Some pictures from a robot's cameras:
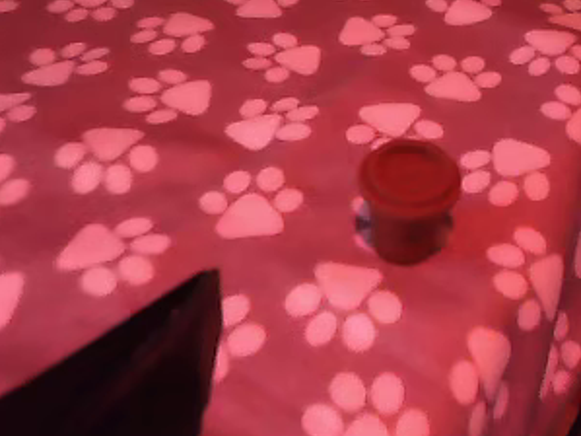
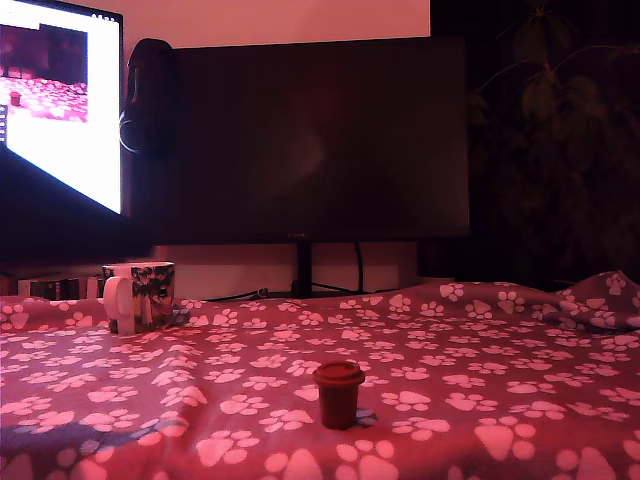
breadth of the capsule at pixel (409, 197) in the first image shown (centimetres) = 2.5
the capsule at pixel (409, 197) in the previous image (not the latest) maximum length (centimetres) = 3.7
